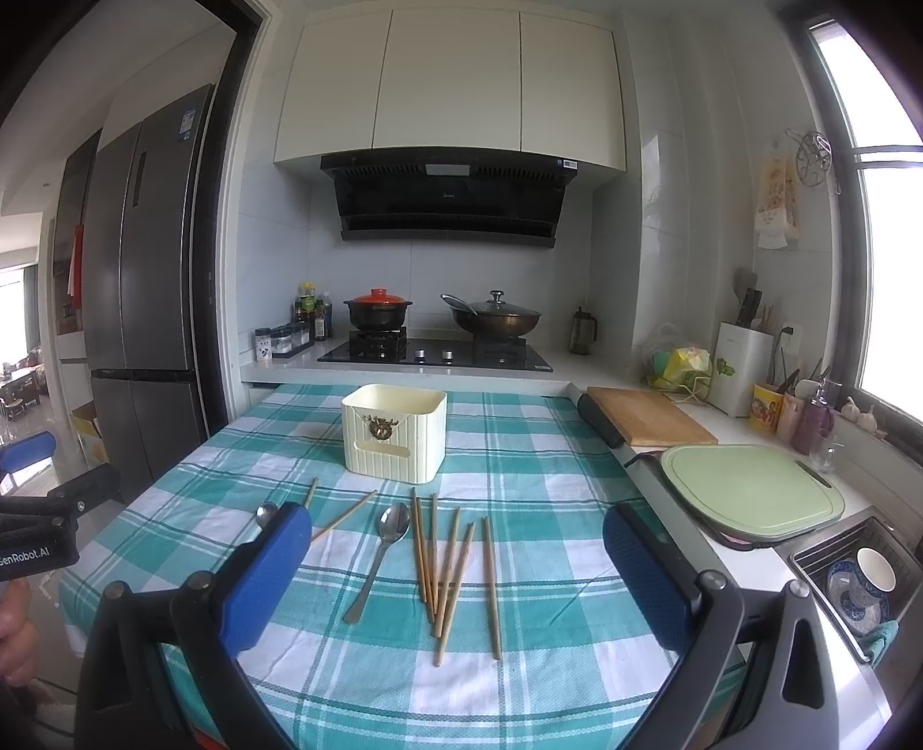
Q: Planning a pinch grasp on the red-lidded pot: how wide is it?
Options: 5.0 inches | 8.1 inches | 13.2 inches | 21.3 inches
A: 8.1 inches
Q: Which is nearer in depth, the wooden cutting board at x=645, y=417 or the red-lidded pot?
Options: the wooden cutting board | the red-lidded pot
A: the wooden cutting board
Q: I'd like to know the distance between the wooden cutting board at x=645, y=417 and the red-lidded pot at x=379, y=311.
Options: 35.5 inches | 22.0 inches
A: 35.5 inches
